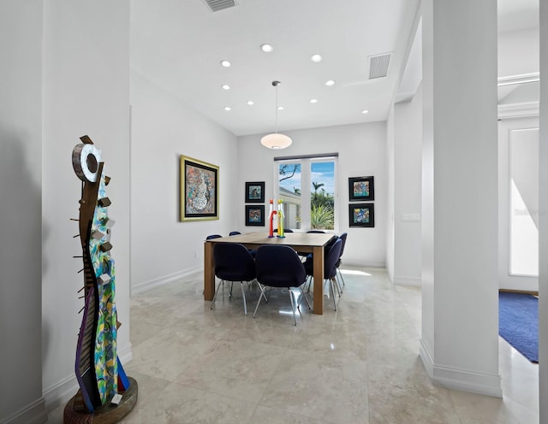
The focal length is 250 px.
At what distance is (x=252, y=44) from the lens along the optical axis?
2746 mm

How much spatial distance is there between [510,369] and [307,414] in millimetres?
1548

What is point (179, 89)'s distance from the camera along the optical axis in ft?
12.4

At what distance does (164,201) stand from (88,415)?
9.77 ft

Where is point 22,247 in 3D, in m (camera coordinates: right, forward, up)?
(-1.26, 1.26, -0.18)

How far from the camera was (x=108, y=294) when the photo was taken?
51.4 inches

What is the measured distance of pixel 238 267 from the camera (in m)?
2.72

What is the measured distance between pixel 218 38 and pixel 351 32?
139 cm

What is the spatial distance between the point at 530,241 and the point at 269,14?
4.37 m

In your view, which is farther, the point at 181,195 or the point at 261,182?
the point at 261,182

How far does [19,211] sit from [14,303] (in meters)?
0.45

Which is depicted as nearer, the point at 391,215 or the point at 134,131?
the point at 134,131

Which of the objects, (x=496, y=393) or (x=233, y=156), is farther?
(x=233, y=156)

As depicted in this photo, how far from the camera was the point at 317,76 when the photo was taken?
3436 mm

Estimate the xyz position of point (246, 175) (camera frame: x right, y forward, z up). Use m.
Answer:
(-0.67, 6.07, 0.88)

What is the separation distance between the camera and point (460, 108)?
1571 mm

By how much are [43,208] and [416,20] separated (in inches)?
129

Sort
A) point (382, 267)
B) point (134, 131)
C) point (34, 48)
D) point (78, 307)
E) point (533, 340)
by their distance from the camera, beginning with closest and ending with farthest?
point (34, 48) < point (78, 307) < point (533, 340) < point (134, 131) < point (382, 267)

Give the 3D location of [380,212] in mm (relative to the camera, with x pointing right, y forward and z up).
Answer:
(2194, 5168, -9)

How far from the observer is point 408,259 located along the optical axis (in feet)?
12.8

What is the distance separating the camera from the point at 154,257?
3678 millimetres

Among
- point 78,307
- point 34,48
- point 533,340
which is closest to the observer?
point 34,48

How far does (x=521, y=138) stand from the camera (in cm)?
352
